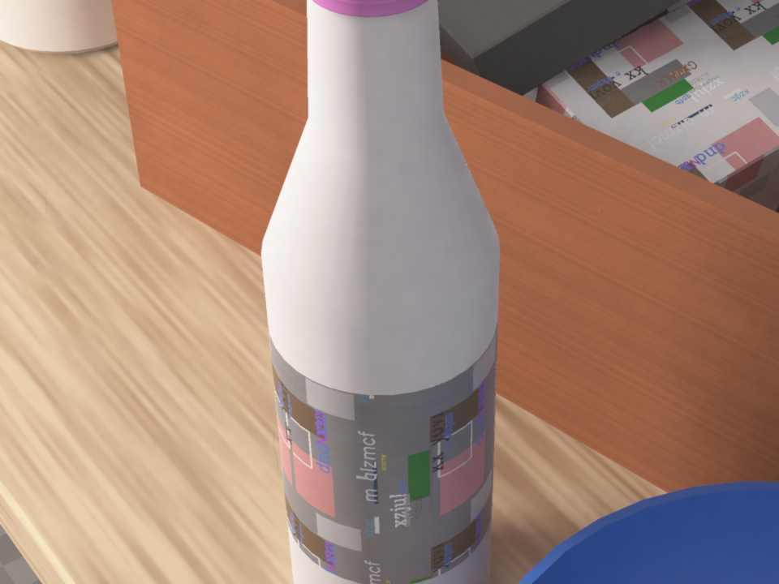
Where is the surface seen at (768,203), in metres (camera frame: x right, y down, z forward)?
(0.133, -0.031, 0.558)

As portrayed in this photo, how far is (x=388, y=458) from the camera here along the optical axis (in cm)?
41.0

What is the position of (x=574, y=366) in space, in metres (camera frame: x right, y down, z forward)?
(0.060, 0.024, 0.519)

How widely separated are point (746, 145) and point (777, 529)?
13.8cm

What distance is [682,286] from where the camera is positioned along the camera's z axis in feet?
1.526

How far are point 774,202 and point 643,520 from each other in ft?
0.552

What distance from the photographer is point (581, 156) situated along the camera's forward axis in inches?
18.32

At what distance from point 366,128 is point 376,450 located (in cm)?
9.1

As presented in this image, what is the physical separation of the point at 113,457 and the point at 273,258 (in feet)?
0.566

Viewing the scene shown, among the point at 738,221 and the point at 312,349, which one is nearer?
the point at 312,349

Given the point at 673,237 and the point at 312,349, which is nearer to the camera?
the point at 312,349

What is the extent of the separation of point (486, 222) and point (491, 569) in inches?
5.83

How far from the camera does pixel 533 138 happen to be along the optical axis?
1.559 ft

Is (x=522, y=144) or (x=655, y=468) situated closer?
(x=522, y=144)

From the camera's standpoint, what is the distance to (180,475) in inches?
20.89

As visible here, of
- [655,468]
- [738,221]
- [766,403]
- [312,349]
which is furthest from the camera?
[655,468]

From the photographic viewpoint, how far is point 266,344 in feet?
1.895

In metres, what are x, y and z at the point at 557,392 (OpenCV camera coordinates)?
(0.056, 0.033, 0.532)

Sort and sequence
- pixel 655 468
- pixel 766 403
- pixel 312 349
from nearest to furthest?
pixel 312 349, pixel 766 403, pixel 655 468

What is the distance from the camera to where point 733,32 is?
1.805 feet

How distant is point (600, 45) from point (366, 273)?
0.191 meters

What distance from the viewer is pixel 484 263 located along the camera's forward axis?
1.278 ft

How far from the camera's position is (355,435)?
0.406 metres
